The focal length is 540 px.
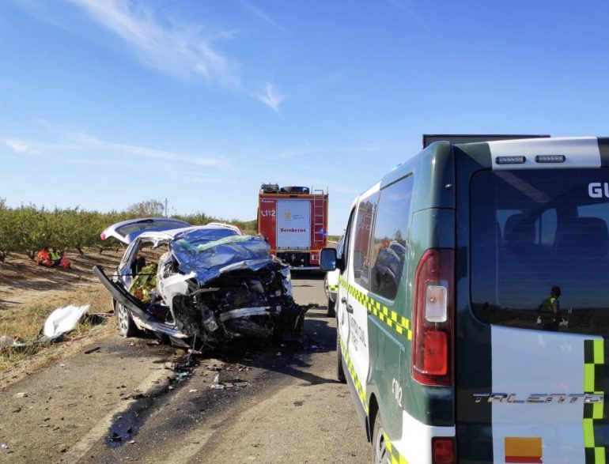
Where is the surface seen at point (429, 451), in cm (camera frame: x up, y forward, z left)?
(-96, 235, -55)

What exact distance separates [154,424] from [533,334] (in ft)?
13.2

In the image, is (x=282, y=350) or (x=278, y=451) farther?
(x=282, y=350)

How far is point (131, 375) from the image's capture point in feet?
22.6

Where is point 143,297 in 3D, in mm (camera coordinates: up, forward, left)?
(-1186, 9750, 2908)

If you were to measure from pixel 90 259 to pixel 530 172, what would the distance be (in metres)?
27.9

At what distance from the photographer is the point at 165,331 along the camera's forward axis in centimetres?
785

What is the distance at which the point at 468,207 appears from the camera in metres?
2.42

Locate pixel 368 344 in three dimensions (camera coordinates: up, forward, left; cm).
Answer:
(-78, 375, -44)

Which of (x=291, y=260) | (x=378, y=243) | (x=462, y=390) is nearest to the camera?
(x=462, y=390)

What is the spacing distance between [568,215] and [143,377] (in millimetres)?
5722

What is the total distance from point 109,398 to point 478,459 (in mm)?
4706

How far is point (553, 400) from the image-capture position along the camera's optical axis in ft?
7.62

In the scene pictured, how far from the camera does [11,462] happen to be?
4.36m

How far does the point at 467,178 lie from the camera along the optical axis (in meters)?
2.44

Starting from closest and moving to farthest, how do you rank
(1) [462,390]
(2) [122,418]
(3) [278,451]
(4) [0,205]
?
(1) [462,390]
(3) [278,451]
(2) [122,418]
(4) [0,205]

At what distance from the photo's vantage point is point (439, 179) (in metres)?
2.45

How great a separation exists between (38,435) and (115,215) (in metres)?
35.9

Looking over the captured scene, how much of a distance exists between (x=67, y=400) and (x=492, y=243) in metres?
5.18

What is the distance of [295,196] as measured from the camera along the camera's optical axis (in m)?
20.3

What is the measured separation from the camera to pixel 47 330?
31.2 ft

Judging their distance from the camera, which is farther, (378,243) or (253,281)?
(253,281)

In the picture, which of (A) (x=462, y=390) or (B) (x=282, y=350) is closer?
(A) (x=462, y=390)
